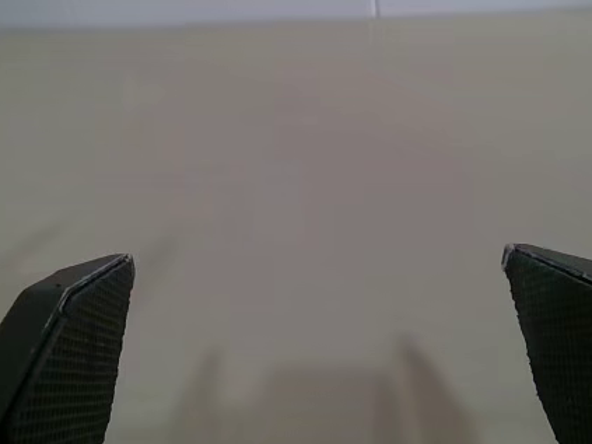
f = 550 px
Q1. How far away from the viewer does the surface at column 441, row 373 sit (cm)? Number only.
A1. 19.6

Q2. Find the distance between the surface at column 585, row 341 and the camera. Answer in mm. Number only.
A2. 80

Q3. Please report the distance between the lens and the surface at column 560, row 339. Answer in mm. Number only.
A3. 87

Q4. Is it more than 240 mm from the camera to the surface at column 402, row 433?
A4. No

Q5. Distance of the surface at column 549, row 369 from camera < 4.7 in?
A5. Yes

